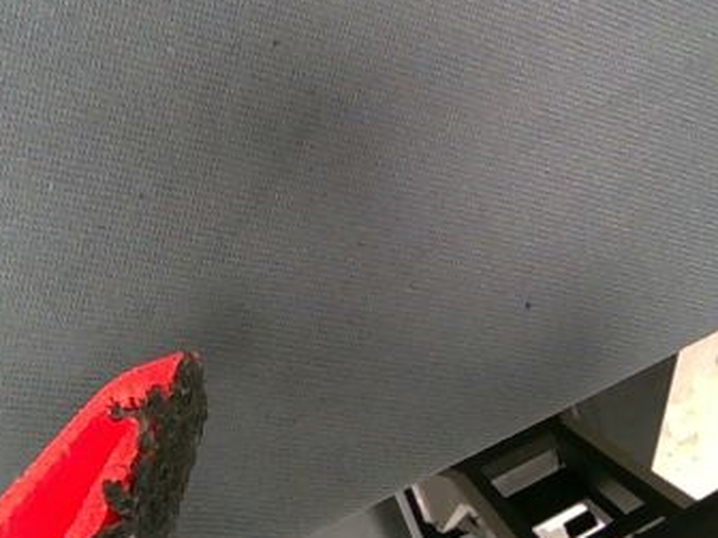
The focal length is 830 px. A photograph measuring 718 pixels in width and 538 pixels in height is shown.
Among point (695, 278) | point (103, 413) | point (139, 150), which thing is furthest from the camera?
point (695, 278)

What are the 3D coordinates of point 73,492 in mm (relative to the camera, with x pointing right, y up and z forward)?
(-25, -19, 77)

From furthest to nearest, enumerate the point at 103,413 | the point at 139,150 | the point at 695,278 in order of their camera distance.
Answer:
the point at 695,278 → the point at 139,150 → the point at 103,413

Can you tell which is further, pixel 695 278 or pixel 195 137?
pixel 695 278

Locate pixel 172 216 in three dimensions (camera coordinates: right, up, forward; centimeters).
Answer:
(-3.0, 0.9, 14.0)

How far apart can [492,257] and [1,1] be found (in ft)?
0.304

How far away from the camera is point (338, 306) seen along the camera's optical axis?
15.3 centimetres

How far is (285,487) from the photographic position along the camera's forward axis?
16.3 cm

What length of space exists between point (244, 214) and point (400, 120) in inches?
1.23

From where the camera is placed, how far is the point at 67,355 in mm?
144

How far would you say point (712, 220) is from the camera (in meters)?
0.168

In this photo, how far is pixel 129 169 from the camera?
0.136 m

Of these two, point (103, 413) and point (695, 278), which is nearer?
point (103, 413)

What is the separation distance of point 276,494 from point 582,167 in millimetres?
85

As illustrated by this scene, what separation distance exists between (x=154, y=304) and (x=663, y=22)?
4.18 inches

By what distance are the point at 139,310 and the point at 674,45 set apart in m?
0.109

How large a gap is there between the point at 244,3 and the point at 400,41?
0.027 m

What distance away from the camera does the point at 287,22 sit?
0.134m

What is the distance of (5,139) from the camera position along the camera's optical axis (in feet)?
0.426

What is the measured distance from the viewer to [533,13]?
0.471ft

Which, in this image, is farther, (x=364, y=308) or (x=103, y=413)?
(x=364, y=308)

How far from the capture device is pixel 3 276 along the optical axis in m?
0.137

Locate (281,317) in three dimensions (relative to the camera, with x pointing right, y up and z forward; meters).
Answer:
(-0.014, -0.008, 0.151)
